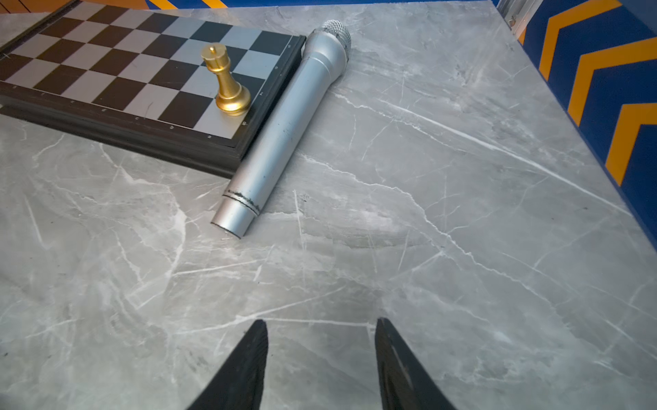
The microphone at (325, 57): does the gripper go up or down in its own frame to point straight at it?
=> Up
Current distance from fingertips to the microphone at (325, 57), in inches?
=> Approx. 8.8 in
